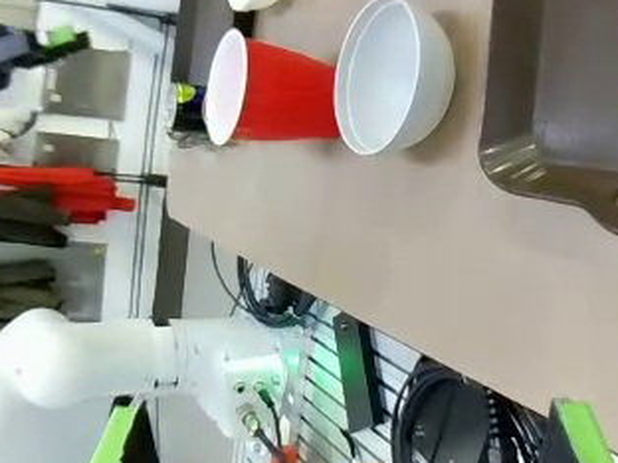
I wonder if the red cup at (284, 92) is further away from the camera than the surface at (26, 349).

No

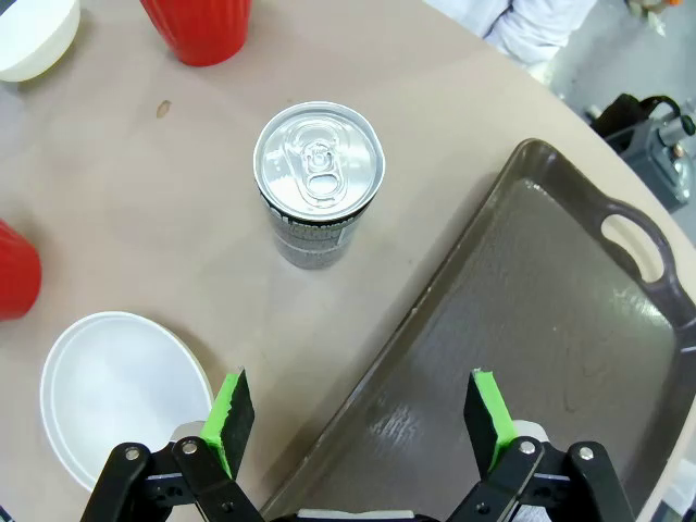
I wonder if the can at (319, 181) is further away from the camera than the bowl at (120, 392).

No

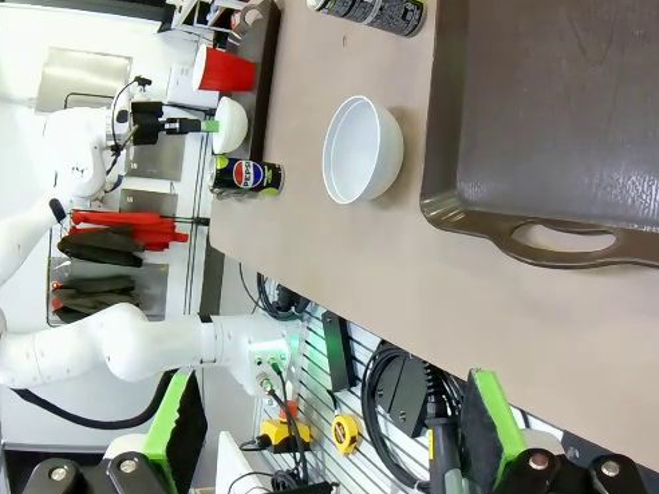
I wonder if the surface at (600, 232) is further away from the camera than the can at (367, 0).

No

